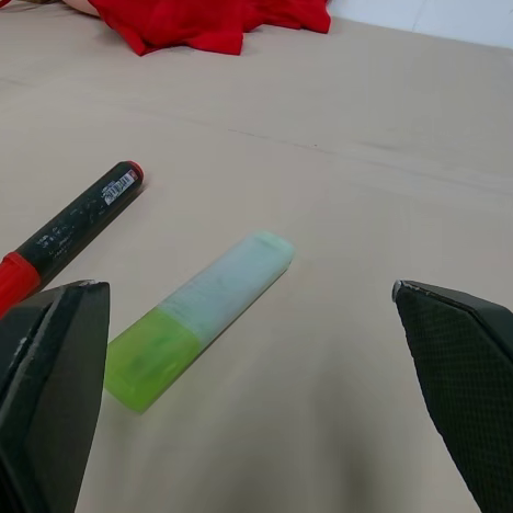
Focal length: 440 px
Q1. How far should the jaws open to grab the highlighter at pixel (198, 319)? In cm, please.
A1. Roughly 2.6 cm

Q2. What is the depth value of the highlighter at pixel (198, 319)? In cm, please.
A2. Roughly 17.0 cm

